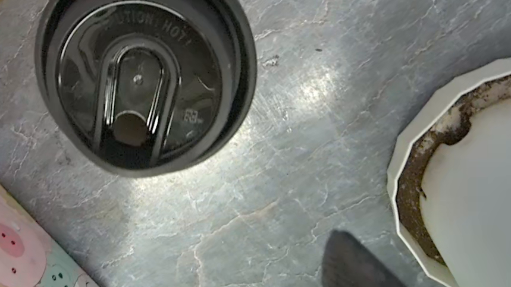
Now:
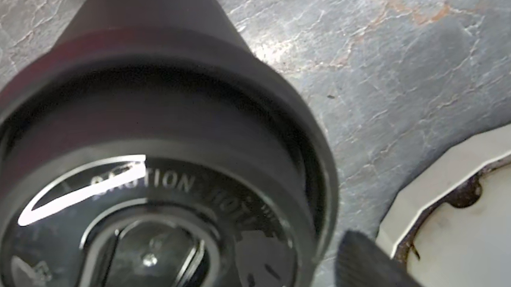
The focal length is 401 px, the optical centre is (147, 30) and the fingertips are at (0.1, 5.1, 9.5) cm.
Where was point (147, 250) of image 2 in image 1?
[137, 72]
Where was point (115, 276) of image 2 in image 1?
[121, 95]
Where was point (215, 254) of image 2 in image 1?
[173, 68]
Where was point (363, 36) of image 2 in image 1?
out of view
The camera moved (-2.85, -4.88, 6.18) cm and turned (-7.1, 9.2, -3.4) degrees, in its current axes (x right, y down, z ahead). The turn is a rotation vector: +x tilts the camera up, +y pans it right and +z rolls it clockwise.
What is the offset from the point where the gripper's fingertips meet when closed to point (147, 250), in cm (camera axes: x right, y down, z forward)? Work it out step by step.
Same point in image 1: (137, 72)
Lens distortion: small
With the camera's turn undone = (137, 72) rotated by (7.1, -9.2, 3.4) degrees = (71, 20)
Disparity in y = 20 − 250 = -230 px
Pixels from centre = 20 − 30 = -10 px
Depth = (focal length × move down − pixels from centre × move ahead) ÷ disparity = (401 × (-4.88) − (-10) × 6.18) ÷ (-230) = (-1956.88 − (-61.8)) ÷ (-230) = -1895.08 ÷ (-230) = 8.2 cm
Right of the camera ≈ 0.0 cm
Down from the camera ≈ 4.2 cm
Offset = (right, down, depth) − fingertips = (0.0, 4.2, 8.2) − (0.1, 5.1, 9.5) = (-0.1, -0.9, -1.3) cm
Between the fingers? maybe
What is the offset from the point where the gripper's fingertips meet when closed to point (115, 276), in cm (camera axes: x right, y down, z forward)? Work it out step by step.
Same point in image 1: (121, 95)
Lens distortion: small
With the camera's turn undone = (121, 95) rotated by (7.1, -9.2, 3.4) degrees = (53, 42)
Disparity in y = 42 − 276 = -234 px
Pixels from centre = 42 − 30 = 12 px
Depth = (focal length × move down − pixels from centre × move ahead) ÷ disparity = (401 × (-4.88) − 12 × 6.18) ÷ (-234) = (-1956.88 − 74.16) ÷ (-234) = -2031.04 ÷ (-234) = 8.7 cm
Right of the camera ≈ -0.7 cm
Down from the camera ≈ 5.0 cm
Offset = (right, down, depth) − fingertips = (-0.7, 5.0, 8.7) − (0.1, 5.1, 9.5) = (-0.8, -0.1, -0.8) cm
Between the fingers? yes
